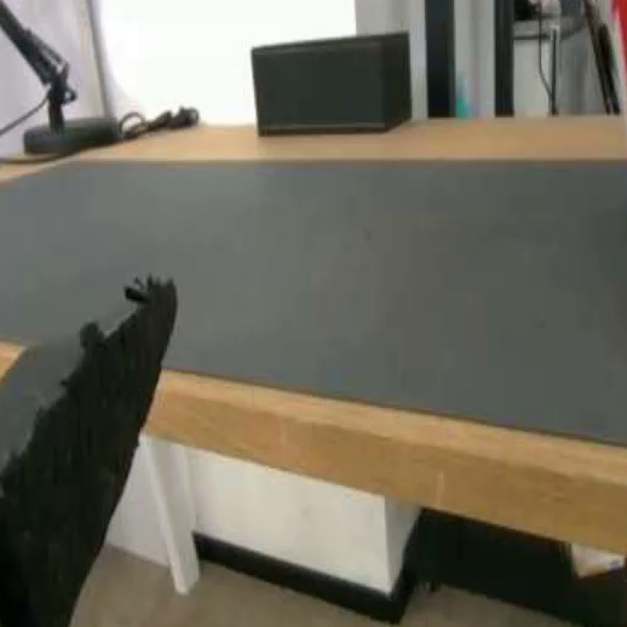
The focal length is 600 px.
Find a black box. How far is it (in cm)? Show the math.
Pixel: (332, 86)
Opposite edges: (255, 93), (409, 80)
Size in the image = √((409 − 255)² + (93 − 80)²) = 155 px
True size ≈ 22.4 cm
Depth = focal length × true size ÷ size in the image = 600 × 22.4 ÷ 155 = 86.7 cm
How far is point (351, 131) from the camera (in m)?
0.828
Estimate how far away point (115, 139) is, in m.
0.977
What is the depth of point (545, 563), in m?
1.212
